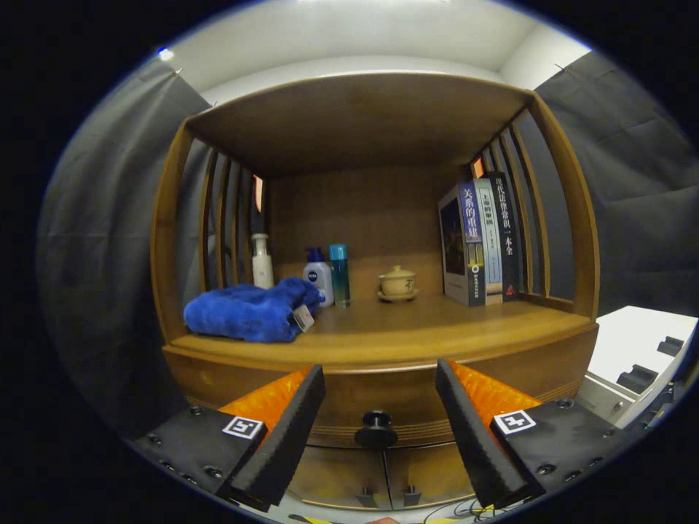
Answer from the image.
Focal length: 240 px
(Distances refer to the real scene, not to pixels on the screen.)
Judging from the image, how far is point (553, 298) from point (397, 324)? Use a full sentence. The real-world distance between point (553, 298) and point (397, 324) is approximately 24.2 centimetres.
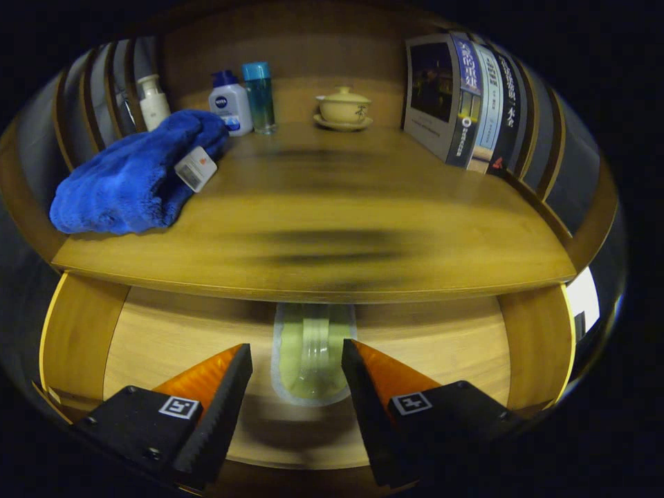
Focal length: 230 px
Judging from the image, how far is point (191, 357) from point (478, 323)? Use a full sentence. The real-world distance between point (191, 357) and point (478, 323) is approximately 31.8 centimetres.
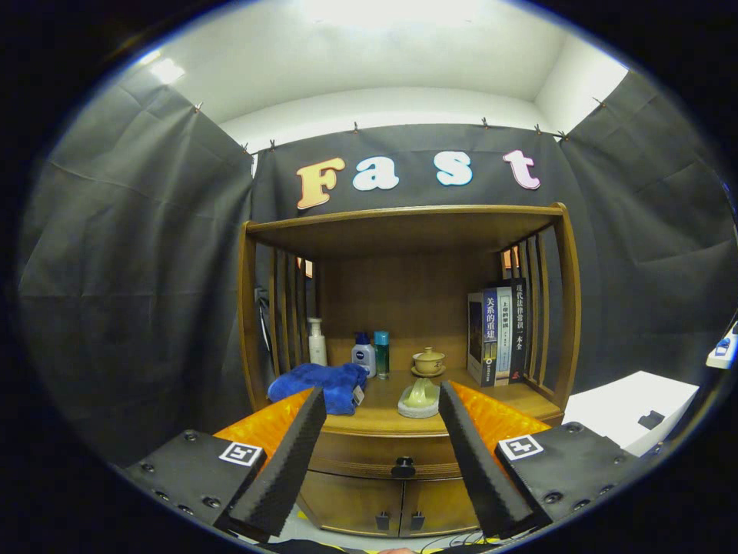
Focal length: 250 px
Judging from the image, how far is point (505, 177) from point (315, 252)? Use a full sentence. The real-world distance between point (505, 177) and point (315, 252) is approximately 114.3 centimetres.
